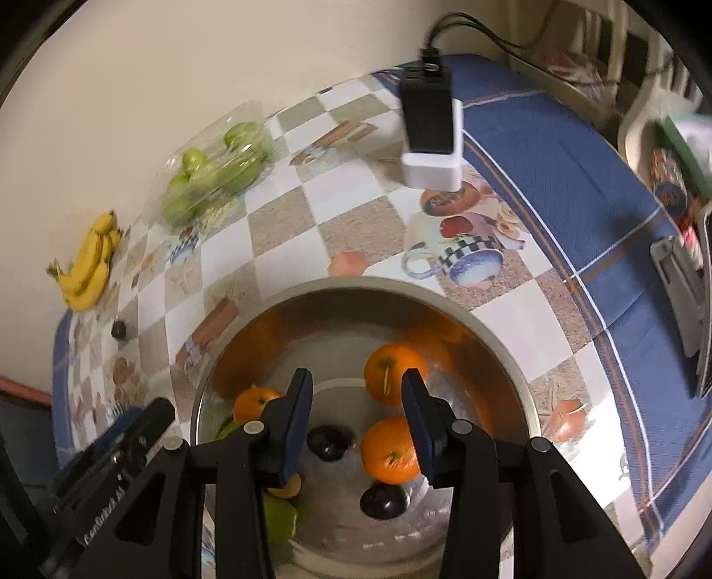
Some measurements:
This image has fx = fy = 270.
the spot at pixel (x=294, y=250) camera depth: 23.0 cm
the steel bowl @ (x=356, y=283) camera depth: 16.8 cm
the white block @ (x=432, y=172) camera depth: 19.5 cm
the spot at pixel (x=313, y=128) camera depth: 28.8 cm
